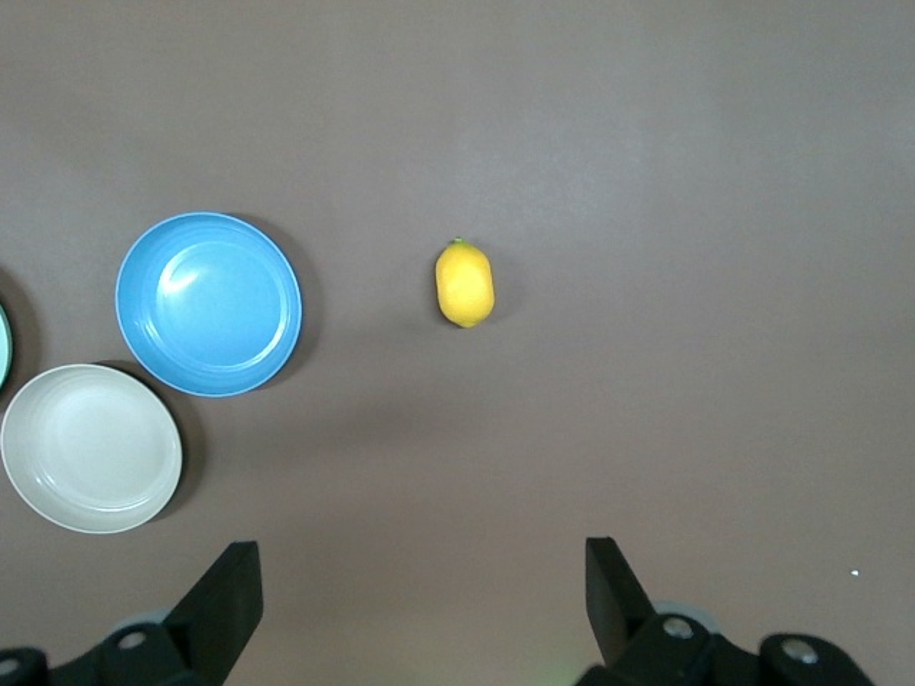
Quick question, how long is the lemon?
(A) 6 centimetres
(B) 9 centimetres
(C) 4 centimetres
B

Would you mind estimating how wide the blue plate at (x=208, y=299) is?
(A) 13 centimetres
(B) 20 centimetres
B

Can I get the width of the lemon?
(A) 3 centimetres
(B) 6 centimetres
B

